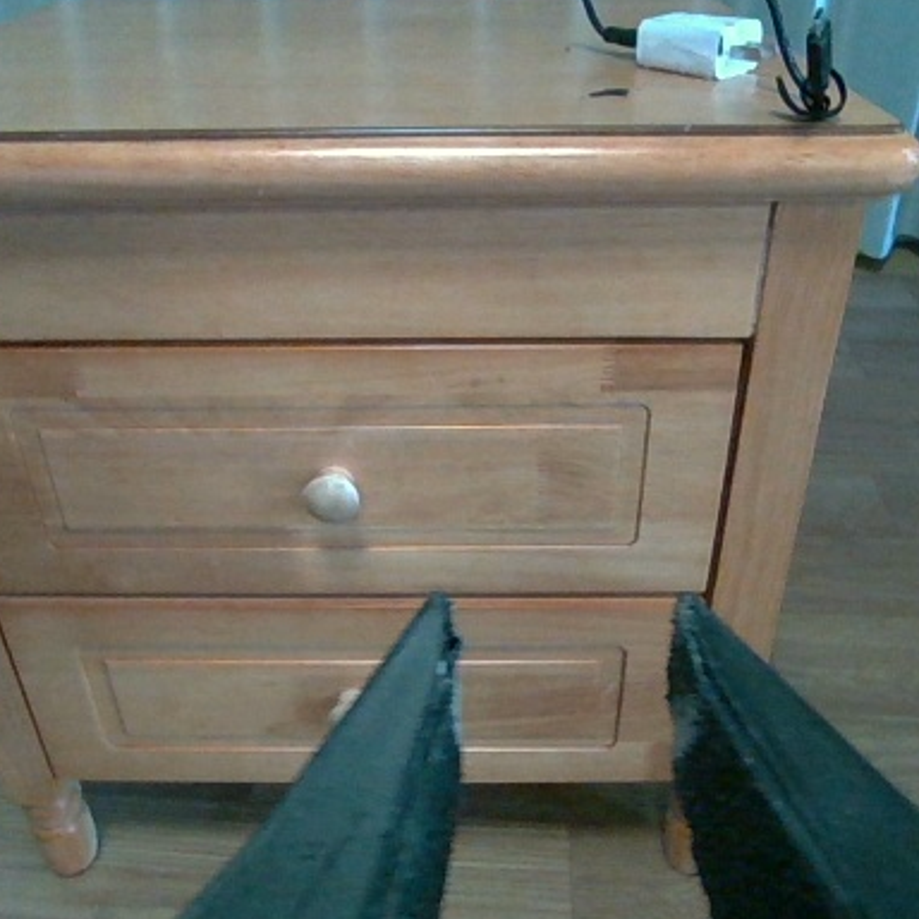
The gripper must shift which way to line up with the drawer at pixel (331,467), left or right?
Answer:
Left.
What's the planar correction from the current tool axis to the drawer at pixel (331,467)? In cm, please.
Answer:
Left by 7.1 cm, down by 18.1 cm.
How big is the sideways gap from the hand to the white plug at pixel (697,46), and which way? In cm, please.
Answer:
Right by 9.8 cm.
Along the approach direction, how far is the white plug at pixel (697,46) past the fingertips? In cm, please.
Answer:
38.4 cm.
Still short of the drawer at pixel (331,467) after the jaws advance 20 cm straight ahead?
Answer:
Yes.
